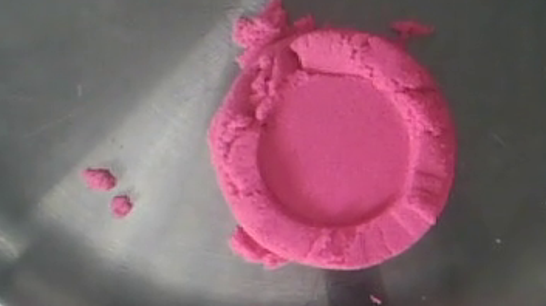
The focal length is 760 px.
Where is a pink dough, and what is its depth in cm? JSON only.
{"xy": [333, 132], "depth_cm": 19.4}
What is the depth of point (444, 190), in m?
0.19
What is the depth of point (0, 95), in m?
0.22
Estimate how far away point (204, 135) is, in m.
0.22
